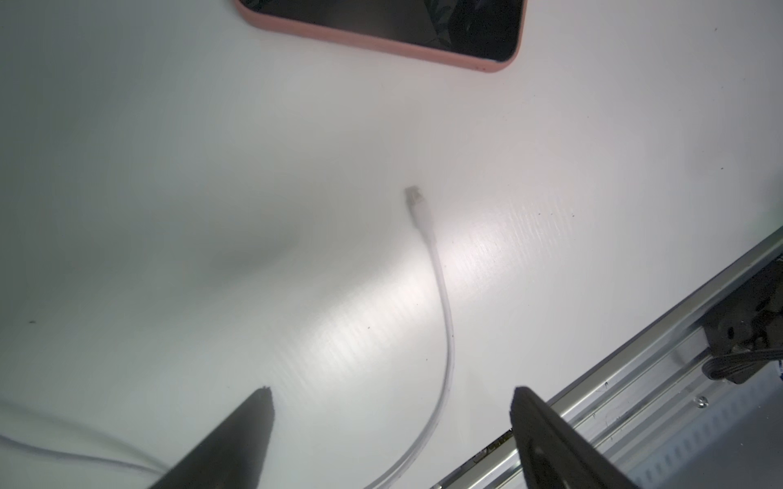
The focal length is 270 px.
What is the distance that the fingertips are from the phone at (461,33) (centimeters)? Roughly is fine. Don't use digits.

sixteen centimetres

